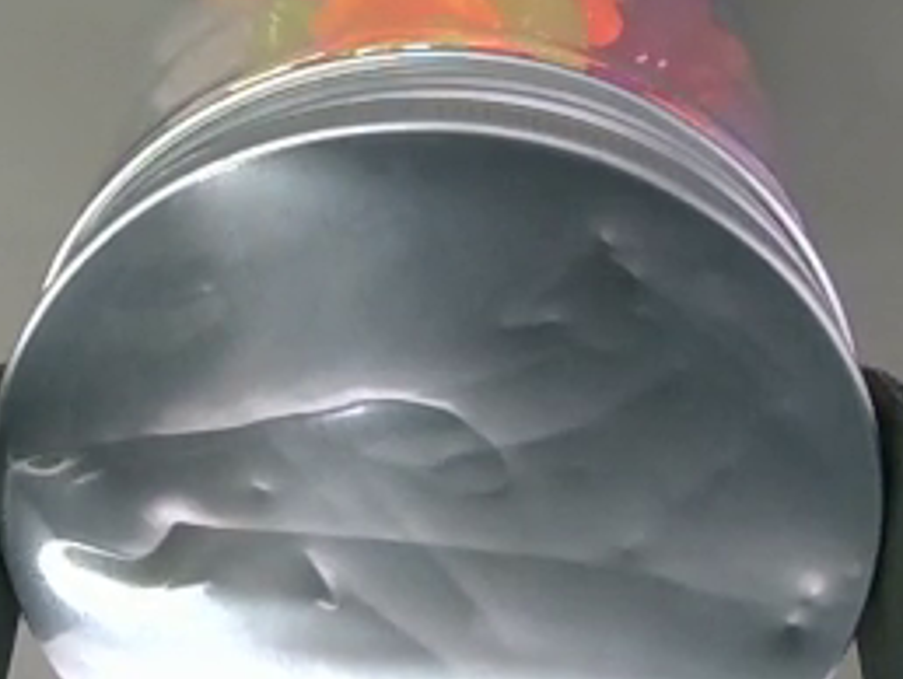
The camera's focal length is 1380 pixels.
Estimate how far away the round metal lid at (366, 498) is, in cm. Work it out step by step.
Physical span ≈ 7.9 cm
Endpoints: (1, 498), (876, 498)
Span in the image = 876 - 1 = 875 px
Depth = focal length × physical span / span in the image = 1380 × 7.9 / 875 = 12.5 cm
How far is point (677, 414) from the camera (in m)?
0.12
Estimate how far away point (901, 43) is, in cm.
22.0
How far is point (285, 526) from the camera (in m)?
0.12
